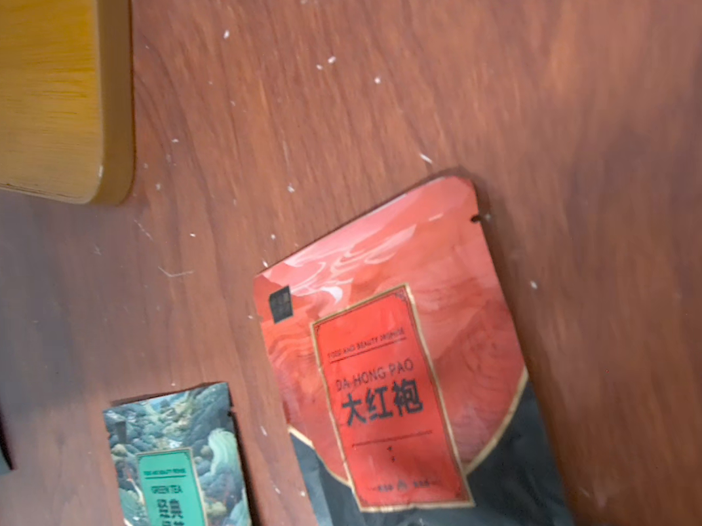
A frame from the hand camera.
the point at x=136, y=317 depth from viewpoint (millimeters): 185
deeper of the point at x=21, y=380 and the point at x=459, y=83: point at x=21, y=380
deeper of the point at x=371, y=523 and the point at x=178, y=518: point at x=178, y=518
depth of the point at x=533, y=158 (millimeters): 90
